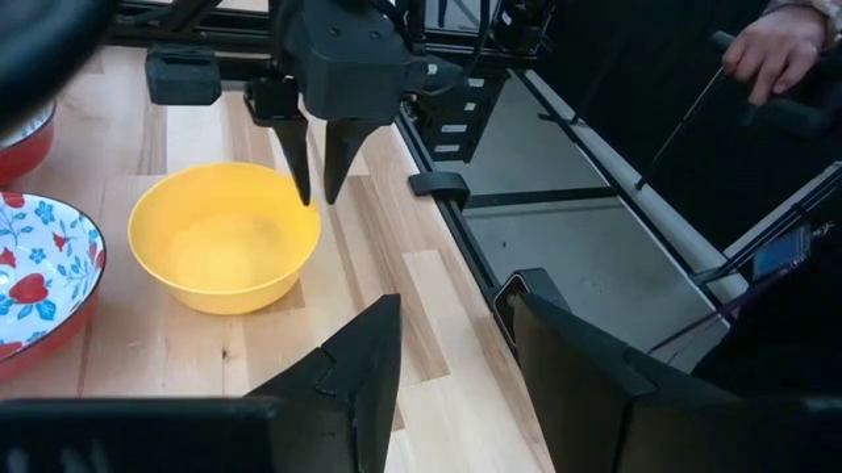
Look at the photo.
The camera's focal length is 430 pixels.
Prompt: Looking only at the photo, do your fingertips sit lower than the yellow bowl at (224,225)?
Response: yep

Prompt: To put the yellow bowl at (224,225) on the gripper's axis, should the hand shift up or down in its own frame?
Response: down

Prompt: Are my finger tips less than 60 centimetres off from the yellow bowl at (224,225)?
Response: yep

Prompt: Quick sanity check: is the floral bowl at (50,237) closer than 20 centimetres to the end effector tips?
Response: nope

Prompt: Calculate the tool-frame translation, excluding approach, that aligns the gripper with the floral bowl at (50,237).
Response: left 24.2 centimetres; down 3.1 centimetres

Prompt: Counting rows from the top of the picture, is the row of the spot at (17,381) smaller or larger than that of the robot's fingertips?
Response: larger

